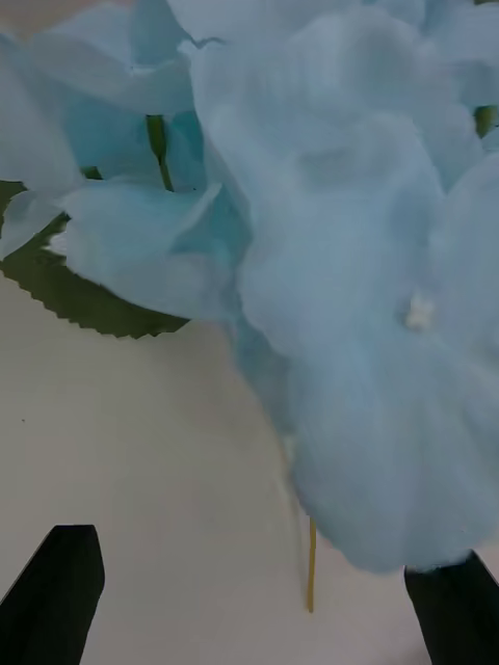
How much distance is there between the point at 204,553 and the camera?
8.45 inches

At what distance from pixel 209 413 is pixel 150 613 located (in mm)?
139

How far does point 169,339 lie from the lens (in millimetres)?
169

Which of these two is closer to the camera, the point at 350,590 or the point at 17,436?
the point at 17,436

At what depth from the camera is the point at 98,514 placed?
0.667 ft

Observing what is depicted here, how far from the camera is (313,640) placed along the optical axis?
244 millimetres

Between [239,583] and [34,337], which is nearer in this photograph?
[34,337]

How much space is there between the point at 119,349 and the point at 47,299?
34 mm

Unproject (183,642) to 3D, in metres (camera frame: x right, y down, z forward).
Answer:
(-0.036, 0.185, 0.242)

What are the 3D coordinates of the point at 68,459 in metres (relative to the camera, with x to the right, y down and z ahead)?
(-0.083, 0.059, 0.190)

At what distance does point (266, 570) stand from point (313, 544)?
1.21 inches

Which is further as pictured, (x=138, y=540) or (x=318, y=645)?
(x=318, y=645)

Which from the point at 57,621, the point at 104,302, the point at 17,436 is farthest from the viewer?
the point at 17,436

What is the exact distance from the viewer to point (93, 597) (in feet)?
0.319

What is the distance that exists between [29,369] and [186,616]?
170mm

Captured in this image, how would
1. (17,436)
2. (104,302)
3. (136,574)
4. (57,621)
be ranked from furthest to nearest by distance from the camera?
(136,574) → (17,436) → (104,302) → (57,621)

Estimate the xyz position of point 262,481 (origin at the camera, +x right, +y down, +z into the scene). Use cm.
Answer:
(0.9, 7.2, 19.8)

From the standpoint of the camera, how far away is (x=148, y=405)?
0.180m

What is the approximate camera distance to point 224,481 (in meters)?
0.197

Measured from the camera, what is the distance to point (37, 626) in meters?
0.073

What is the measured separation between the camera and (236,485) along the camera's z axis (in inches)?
7.81

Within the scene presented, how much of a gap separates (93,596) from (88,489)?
108 mm

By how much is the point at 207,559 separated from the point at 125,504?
0.055 m
